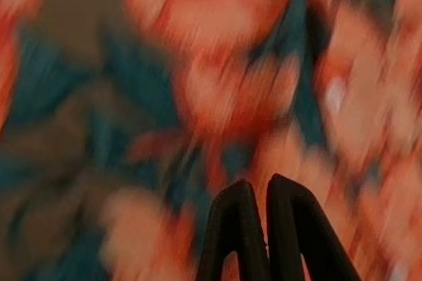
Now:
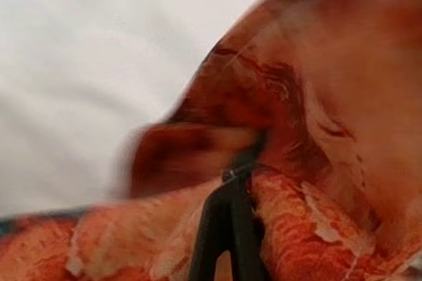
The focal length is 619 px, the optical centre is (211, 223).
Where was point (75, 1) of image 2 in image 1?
out of view
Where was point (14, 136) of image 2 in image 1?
out of view
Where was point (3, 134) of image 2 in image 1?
out of view
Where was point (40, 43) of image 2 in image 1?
out of view
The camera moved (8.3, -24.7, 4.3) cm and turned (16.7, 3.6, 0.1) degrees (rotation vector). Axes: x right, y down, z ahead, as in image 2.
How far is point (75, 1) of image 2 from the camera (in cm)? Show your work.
In image 1: out of view, so can't triangulate
Estimated depth ≈ 46.8 cm
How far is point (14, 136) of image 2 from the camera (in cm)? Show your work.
In image 1: out of view, so can't triangulate
Estimated depth ≈ 39.6 cm
